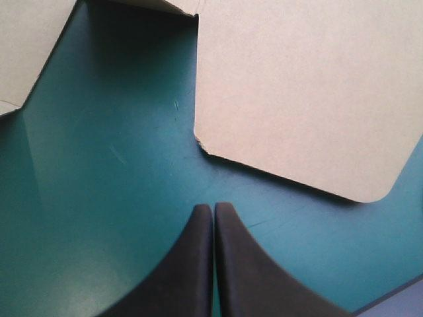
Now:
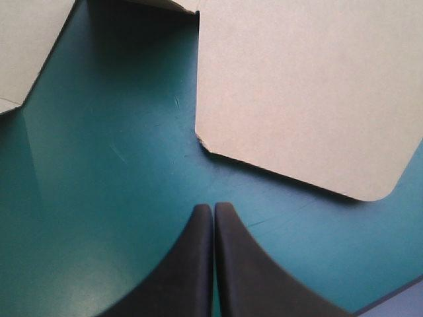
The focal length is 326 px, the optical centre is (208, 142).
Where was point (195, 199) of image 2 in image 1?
[195, 200]
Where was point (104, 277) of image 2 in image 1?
[103, 278]
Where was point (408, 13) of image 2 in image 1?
[404, 16]
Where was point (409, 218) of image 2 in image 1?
[406, 219]
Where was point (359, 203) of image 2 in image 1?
[356, 204]
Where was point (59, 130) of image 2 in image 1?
[58, 132]
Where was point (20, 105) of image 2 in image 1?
[20, 107]
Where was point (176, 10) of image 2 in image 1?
[175, 13]
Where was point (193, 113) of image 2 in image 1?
[192, 115]
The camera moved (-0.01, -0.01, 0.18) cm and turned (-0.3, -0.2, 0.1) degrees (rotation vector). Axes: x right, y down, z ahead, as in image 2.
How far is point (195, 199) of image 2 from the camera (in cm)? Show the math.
Same point in image 1: (195, 200)
Lens distortion: small
Corrected for the turn = (195, 200) rotated by (0.3, 0.2, -0.1) degrees = (196, 198)
Disparity in x = 196 - 195 = 1 px, too small to triangulate
Estimated depth ≈ 21.1 cm
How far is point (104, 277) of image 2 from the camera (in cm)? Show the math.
Same point in image 1: (103, 278)
Lens distortion: small
Corrected for the turn = (103, 278) rotated by (0.3, 0.2, -0.1) degrees = (105, 276)
Disparity in x = 105 - 104 = 1 px, too small to triangulate
Estimated depth ≈ 20.1 cm
